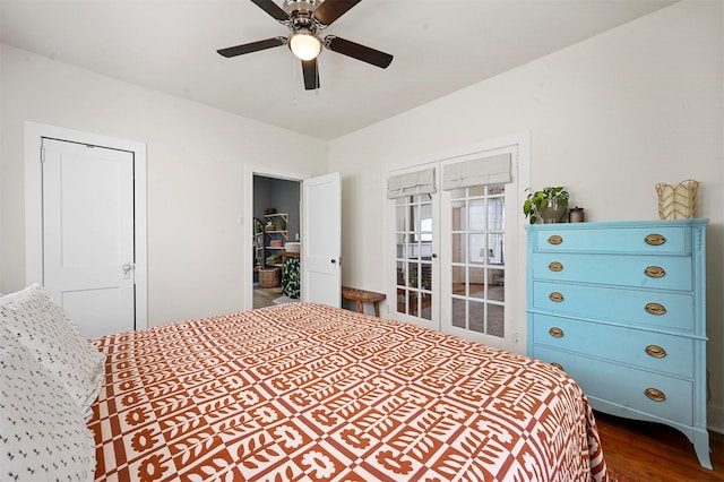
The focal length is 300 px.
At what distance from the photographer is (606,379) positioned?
1.83m

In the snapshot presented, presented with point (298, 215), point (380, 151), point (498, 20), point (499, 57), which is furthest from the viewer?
point (298, 215)

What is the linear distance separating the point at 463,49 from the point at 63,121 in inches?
129

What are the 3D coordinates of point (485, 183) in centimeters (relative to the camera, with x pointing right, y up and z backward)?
(114, 53, -277)

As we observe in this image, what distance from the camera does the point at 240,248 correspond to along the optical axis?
3523mm

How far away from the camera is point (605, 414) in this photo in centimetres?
202

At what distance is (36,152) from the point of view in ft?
7.72

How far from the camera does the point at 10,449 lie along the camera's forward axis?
48 cm

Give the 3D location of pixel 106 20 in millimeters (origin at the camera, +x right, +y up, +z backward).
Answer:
(-1702, 1468, -2002)

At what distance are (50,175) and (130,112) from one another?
33.4 inches

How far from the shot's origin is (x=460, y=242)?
3.03 m

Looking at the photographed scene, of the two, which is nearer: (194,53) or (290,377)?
(290,377)

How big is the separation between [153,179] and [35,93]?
3.14ft

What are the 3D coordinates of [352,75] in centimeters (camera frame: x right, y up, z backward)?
(-9, 148, -268)

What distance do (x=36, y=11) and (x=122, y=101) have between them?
858 millimetres

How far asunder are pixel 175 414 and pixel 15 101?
2966 mm

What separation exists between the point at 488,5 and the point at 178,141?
9.73 ft

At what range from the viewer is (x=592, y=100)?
2230 millimetres

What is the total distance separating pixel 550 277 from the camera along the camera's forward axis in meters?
2.06

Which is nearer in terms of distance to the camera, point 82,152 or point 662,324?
point 662,324

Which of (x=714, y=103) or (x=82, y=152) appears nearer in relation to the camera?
(x=714, y=103)

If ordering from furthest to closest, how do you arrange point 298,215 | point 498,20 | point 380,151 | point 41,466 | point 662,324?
point 298,215 → point 380,151 → point 498,20 → point 662,324 → point 41,466

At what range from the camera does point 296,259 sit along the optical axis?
5.93 metres
